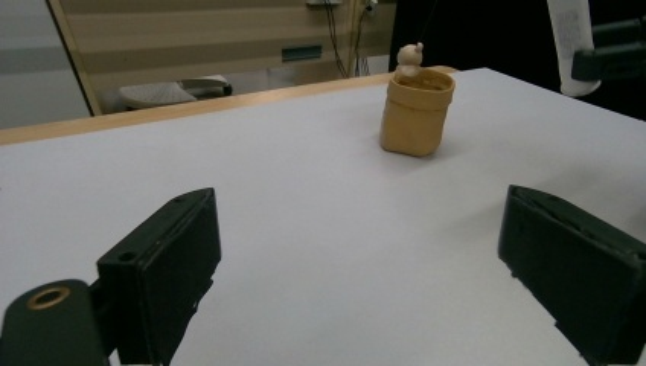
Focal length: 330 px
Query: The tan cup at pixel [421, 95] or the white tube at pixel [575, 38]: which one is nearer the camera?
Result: the white tube
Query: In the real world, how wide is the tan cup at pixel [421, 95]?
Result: approx. 6.1 centimeters
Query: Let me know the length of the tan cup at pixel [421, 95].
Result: approx. 9.8 centimeters
